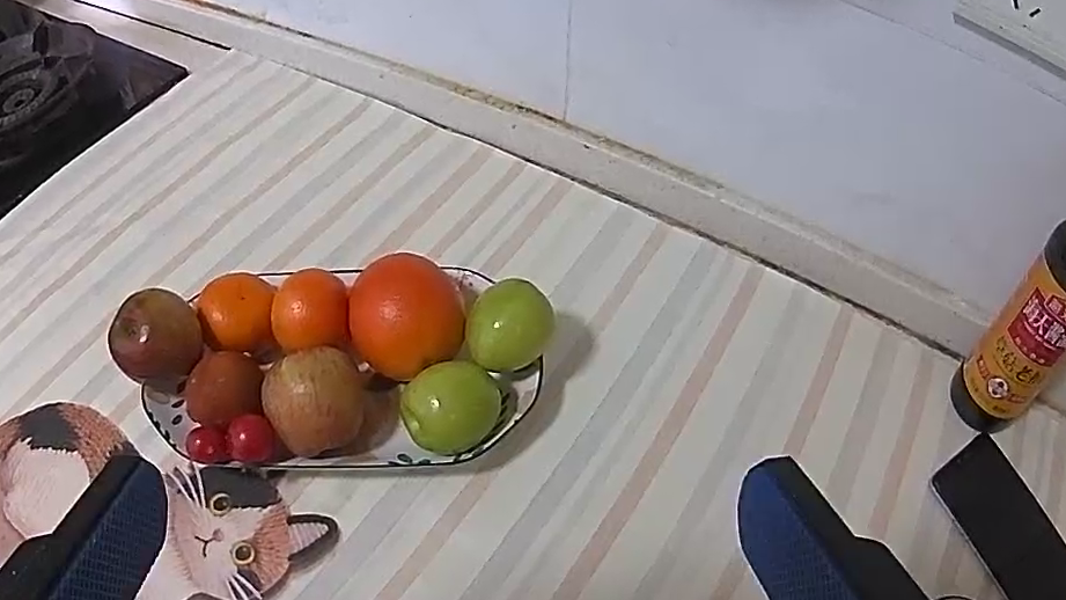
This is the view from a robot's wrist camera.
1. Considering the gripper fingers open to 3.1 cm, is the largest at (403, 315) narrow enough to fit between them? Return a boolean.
False
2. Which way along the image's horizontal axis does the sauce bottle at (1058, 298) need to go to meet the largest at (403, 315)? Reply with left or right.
Left
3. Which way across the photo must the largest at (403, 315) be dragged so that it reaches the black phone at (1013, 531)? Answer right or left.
Right
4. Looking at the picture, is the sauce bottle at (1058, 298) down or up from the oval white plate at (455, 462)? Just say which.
Up
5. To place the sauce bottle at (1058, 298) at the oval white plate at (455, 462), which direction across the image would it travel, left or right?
Left
